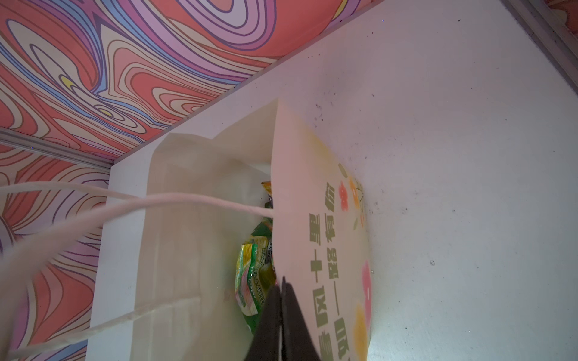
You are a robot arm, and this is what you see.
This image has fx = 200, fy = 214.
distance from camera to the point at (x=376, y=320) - 28.8 centimetres
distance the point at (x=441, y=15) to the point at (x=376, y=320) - 47.7 centimetres
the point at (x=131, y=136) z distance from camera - 70.8 centimetres
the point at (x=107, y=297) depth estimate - 59.7 centimetres
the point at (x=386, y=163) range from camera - 33.1 centimetres
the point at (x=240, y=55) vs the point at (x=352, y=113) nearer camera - The point at (x=352, y=113)
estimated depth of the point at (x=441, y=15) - 34.7 centimetres
